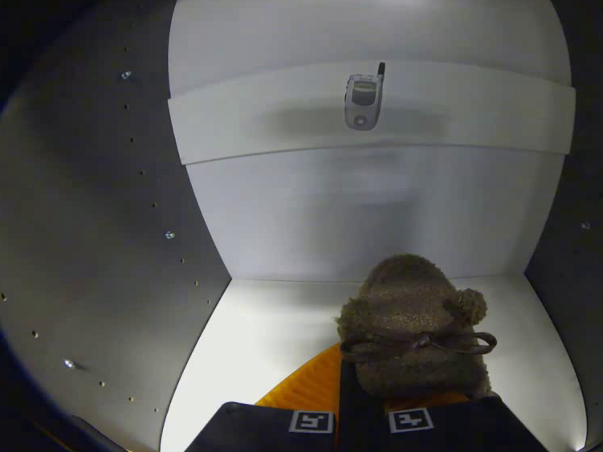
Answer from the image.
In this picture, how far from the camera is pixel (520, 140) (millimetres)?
135
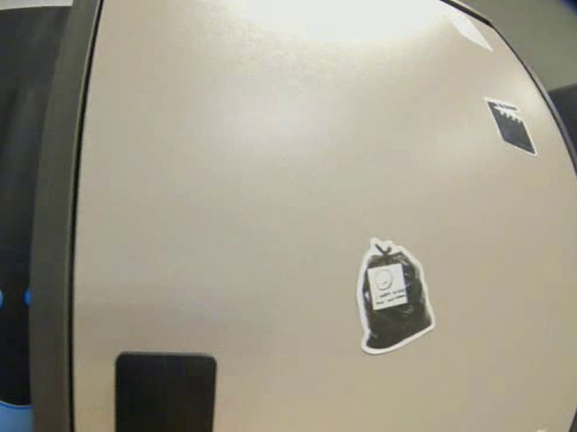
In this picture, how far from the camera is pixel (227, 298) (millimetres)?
148
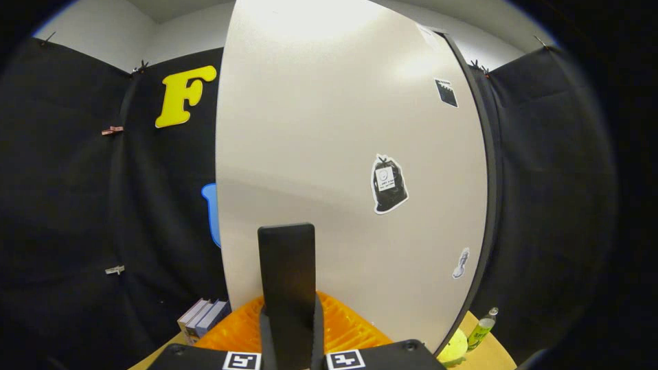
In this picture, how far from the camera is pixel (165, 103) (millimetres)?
685
